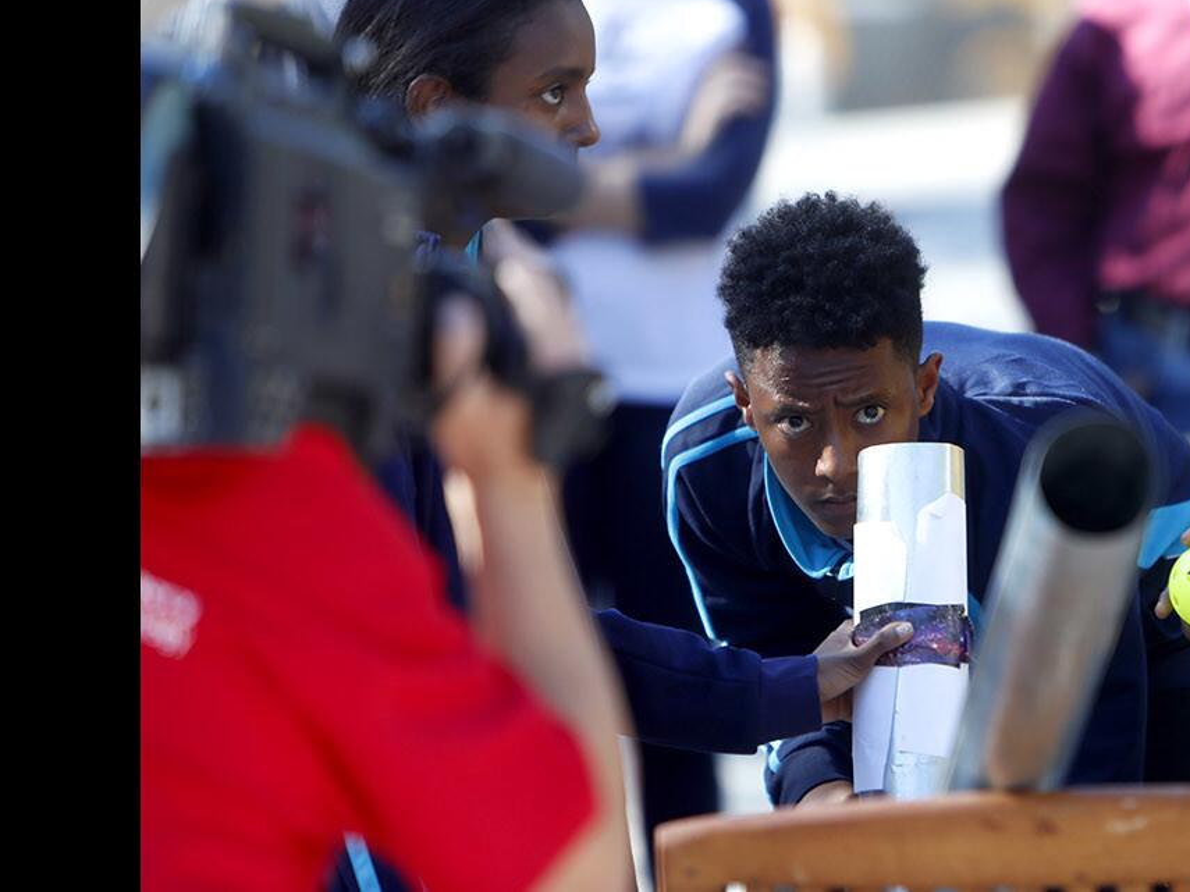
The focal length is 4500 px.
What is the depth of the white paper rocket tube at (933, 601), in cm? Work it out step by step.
Edge pixels: (915, 442), (911, 799)
Actual size: about 36.1 cm
Size in the image = sqrt((915 - 911)^2 + (799 - 442)^2) = 357 px
Depth = focal length * actual size / size in the image = 4500 * 36.1 / 357 = 455.0 cm
